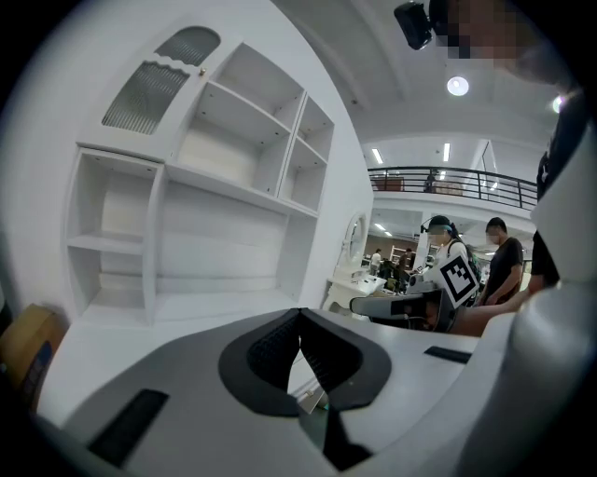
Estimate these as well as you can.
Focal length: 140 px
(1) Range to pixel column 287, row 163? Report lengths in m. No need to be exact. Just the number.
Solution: 0.57
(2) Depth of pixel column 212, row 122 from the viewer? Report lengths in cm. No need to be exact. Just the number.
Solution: 49
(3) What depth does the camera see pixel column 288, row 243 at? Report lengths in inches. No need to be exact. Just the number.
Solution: 36
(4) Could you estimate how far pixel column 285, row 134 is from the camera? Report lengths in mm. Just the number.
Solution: 560
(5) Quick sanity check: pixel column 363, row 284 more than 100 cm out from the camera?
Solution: Yes.
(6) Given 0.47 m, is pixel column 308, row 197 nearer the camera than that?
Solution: No.
